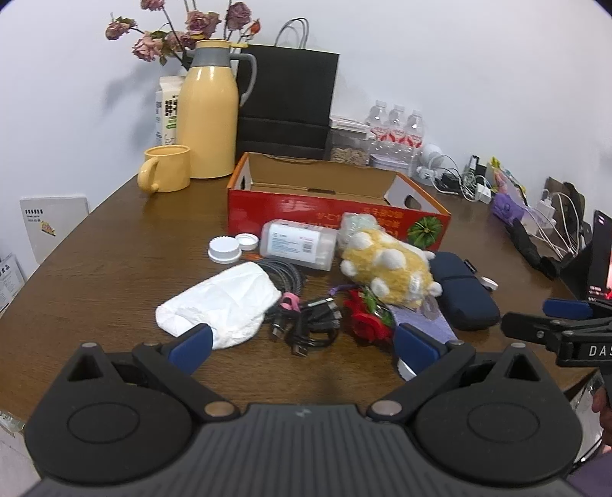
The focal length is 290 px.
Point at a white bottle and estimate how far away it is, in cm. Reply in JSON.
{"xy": [296, 245], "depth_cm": 31.2}
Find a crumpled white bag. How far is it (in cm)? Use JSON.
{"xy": [222, 302], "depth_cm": 25.1}
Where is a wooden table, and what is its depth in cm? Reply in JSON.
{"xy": [95, 268], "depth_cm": 28.6}
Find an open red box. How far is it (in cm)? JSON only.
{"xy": [336, 218], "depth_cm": 37.7}
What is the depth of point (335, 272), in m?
0.344
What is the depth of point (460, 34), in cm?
62.0
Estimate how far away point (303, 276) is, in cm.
31.1
